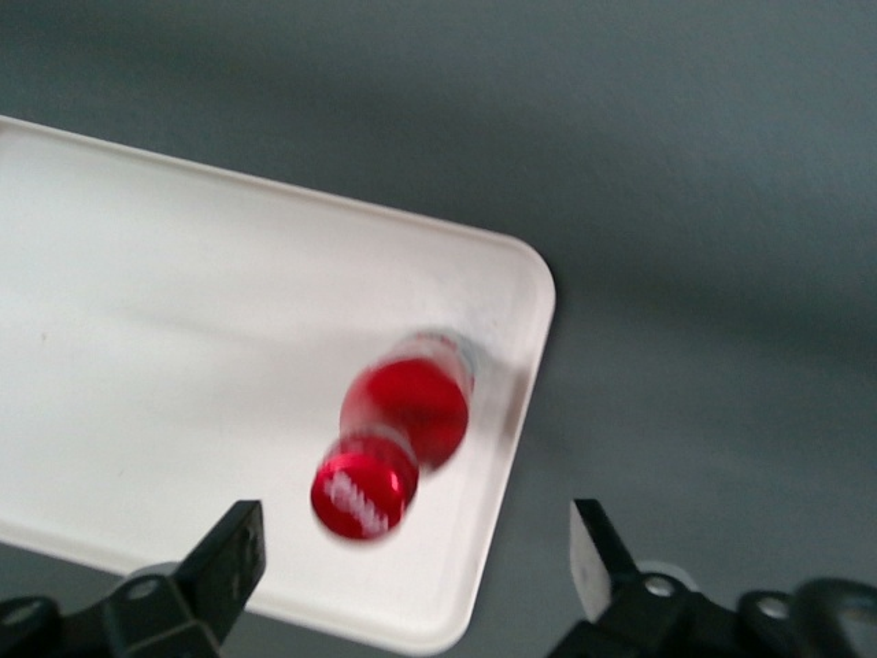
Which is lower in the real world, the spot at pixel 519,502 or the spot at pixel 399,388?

The spot at pixel 519,502

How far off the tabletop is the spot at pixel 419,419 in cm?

13.0 centimetres

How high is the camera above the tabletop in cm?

32.0 centimetres

